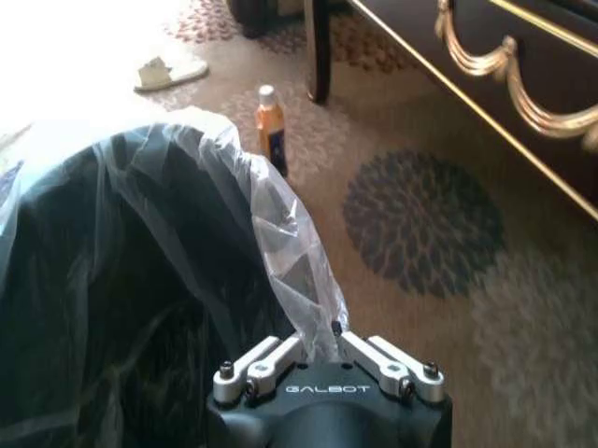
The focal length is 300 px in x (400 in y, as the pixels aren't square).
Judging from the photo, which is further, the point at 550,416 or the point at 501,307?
the point at 501,307

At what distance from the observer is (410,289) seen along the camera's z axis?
612mm

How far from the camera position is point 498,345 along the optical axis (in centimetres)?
54.0

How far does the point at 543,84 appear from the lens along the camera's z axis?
0.31 m

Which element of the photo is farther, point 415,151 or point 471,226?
point 415,151

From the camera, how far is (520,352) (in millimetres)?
531

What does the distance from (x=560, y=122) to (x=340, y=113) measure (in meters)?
0.70

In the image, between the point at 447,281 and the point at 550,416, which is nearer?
the point at 550,416

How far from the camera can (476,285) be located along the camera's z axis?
0.61 m

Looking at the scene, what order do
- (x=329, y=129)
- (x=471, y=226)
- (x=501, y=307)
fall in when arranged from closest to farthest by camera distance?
(x=501, y=307), (x=471, y=226), (x=329, y=129)

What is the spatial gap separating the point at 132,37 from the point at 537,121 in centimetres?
158.3

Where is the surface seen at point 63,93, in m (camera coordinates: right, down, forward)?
(-0.898, -0.387, 1.146)

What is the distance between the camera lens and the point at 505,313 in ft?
1.87

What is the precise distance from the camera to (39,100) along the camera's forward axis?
3.719 ft

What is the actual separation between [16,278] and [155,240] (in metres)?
0.07

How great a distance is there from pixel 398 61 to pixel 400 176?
0.51 meters

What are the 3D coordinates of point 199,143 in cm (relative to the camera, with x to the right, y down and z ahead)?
(-6.3, -4.1, 19.0)

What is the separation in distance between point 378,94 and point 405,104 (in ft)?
0.29

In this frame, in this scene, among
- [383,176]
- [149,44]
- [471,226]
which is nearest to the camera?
[471,226]

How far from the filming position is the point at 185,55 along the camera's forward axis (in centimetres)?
125.5

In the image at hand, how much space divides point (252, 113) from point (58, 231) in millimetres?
866

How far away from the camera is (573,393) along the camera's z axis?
49.2 cm

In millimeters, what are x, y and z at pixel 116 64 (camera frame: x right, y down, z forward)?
(-763, -513, 1254)
